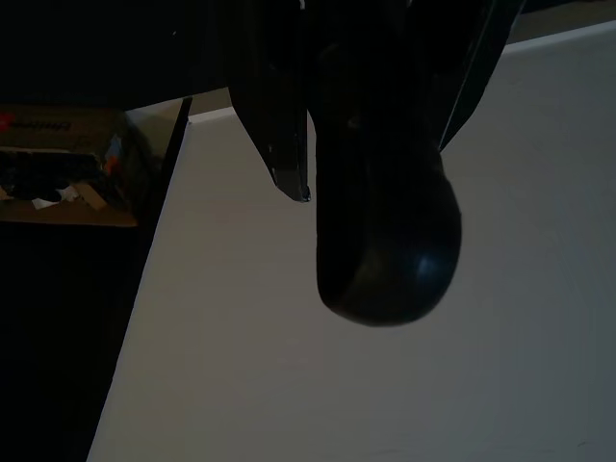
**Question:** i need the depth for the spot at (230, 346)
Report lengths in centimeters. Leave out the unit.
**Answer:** 50.6

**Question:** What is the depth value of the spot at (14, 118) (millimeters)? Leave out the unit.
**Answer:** 843

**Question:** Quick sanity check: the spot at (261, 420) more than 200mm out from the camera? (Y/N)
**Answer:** Y.

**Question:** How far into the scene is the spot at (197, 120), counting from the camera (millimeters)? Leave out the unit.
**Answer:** 807

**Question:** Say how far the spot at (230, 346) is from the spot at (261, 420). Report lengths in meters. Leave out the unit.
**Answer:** 0.104

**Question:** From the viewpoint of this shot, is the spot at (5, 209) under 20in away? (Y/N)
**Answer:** N.

